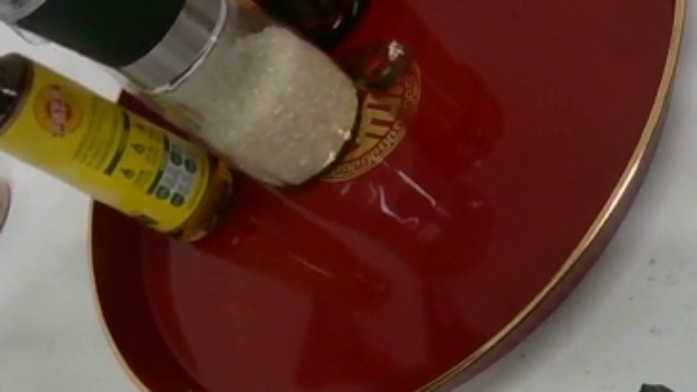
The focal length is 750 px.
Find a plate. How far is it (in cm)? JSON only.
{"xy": [343, 297], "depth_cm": 30.1}
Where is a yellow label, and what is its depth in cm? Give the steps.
Position in the image: (77, 136)
Edges: (22, 108), (201, 201)
Span in the image = sqrt((201 - 22)^2 + (201 - 108)^2) = 202 px
Physical span ≈ 8.2 cm
Depth = focal length * physical span / span in the image = 750 * 8.2 / 202 = 30.4 cm
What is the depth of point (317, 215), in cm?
32.4
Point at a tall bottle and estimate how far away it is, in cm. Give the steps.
Position in the image: (21, 107)
Edges: (30, 162), (71, 82)
Span in the image = sqrt((71 - 30)^2 + (162 - 82)^2) = 90 px
Physical span ≈ 3.5 cm
Depth = focal length * physical span / span in the image = 750 * 3.5 / 90 = 29.2 cm
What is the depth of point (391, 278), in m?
0.291
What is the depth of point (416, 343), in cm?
27.4
